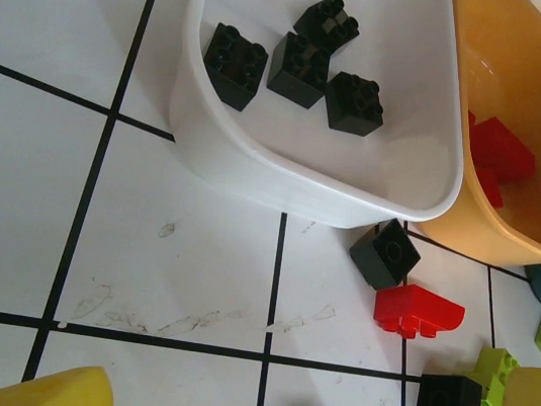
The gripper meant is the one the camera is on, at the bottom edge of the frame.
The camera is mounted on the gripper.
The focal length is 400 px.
Question: Straight-line distance, gripper fingertips to the red brick seen at (417, 308) (millimetres)? Reply in plain English.
Answer: 151 mm, roughly.

